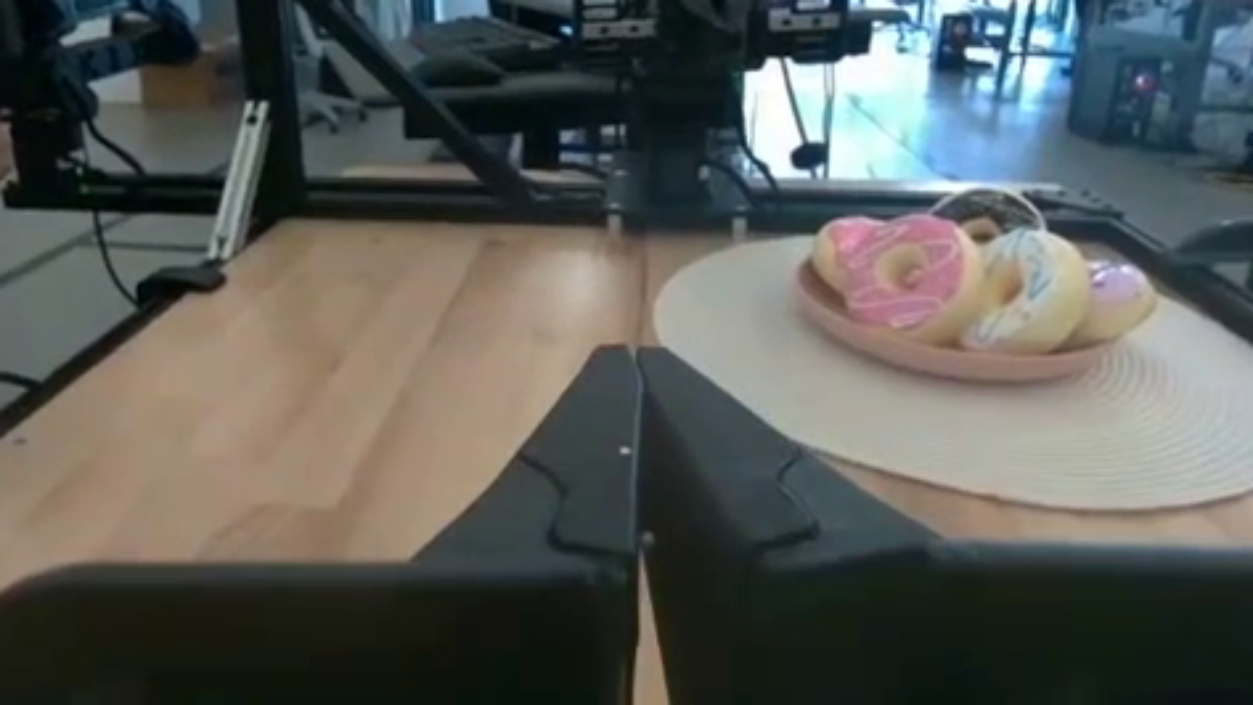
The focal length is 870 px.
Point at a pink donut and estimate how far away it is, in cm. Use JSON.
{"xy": [912, 274], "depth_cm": 51.7}
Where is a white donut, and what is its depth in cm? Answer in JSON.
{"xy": [1034, 263], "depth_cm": 48.0}
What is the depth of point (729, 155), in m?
0.750
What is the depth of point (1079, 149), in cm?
415.4
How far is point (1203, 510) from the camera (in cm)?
38.5
